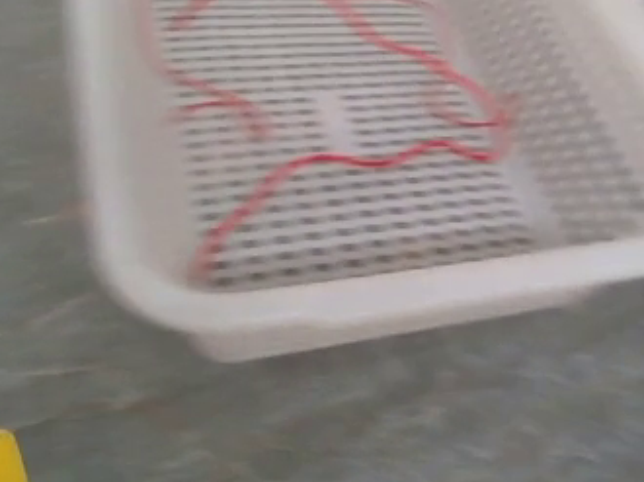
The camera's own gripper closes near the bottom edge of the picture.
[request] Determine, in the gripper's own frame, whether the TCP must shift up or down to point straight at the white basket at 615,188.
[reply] The gripper should go down.
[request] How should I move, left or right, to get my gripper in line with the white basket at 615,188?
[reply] Right for the white basket at 615,188.
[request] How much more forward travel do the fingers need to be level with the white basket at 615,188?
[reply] Roughly 27.5 cm ahead of the tips.
